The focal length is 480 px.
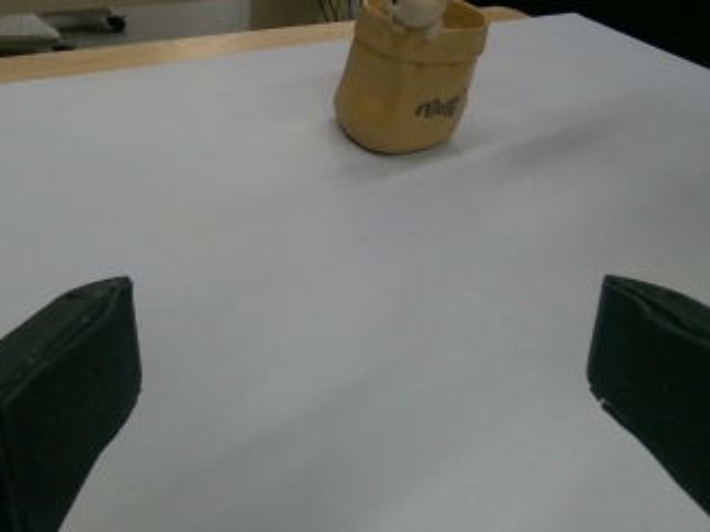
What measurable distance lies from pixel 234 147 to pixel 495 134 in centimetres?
18.9

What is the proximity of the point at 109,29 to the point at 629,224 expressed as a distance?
2.069 meters

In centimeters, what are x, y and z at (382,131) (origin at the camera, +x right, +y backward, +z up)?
(1.6, -29.7, 8.2)

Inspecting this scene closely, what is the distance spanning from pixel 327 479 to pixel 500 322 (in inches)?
4.27

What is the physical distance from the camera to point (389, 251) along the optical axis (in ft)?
0.801

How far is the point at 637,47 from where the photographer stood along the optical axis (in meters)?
0.553

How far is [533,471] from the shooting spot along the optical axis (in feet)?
0.569

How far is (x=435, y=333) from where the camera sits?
21.1cm

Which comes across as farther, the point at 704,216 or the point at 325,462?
the point at 704,216

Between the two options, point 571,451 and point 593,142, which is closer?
point 571,451

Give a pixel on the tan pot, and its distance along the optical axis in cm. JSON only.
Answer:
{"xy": [411, 76], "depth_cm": 27.6}

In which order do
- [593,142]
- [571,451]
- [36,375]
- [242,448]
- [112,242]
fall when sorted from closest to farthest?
[36,375], [242,448], [571,451], [112,242], [593,142]

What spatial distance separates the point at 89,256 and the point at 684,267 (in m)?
0.306

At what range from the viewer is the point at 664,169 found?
357mm

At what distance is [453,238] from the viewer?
0.856ft

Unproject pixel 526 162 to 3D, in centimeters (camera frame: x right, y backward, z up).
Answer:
(11.4, -33.3, 6.9)

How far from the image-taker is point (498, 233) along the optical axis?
0.888ft

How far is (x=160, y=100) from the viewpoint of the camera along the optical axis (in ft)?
1.039
